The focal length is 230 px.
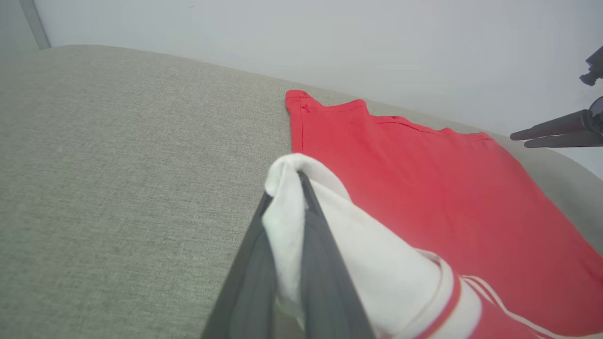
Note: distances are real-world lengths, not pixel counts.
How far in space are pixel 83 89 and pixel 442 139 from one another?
0.454 metres

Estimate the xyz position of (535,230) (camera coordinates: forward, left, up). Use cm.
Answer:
(23.4, -25.2, -7.4)

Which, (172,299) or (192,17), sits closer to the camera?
(172,299)

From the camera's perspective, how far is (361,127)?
0.293 m

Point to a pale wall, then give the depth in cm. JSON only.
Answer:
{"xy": [330, 37], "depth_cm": 49.8}

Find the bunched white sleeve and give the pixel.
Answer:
(377,263)

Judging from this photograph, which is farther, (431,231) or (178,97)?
(178,97)

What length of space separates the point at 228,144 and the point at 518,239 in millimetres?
301

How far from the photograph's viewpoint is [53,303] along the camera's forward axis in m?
0.110

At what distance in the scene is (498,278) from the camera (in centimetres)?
18.2

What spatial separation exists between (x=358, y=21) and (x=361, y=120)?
0.299 m

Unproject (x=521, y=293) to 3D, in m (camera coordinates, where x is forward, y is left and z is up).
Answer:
(0.177, -0.181, -0.107)

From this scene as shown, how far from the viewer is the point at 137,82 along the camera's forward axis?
271 mm

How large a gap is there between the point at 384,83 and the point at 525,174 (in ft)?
1.138

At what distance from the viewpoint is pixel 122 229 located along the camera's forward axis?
0.144 m

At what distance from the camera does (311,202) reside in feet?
0.263

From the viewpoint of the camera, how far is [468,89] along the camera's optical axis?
0.572 meters

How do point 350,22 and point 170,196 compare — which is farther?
point 350,22

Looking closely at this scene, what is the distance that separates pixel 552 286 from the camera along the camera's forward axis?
188 mm
